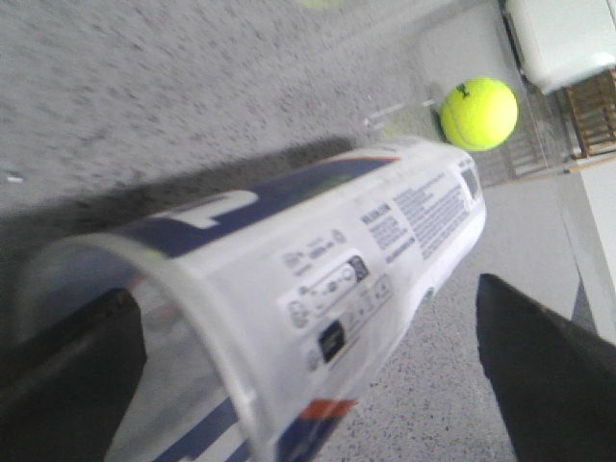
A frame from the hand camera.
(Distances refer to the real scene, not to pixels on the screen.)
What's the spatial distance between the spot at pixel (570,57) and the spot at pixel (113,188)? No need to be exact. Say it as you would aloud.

Thirty inches

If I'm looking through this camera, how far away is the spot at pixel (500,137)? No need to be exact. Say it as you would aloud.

Sixteen inches

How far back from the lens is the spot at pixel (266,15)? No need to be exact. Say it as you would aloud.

Ten inches

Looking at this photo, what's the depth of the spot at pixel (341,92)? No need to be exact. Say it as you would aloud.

Twelve inches

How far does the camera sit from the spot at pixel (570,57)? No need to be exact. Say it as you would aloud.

Twenty-eight inches

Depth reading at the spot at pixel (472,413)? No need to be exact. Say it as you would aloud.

Fourteen inches

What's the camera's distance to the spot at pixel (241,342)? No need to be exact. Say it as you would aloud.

Three inches

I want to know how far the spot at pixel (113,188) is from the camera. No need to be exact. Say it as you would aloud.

Six inches

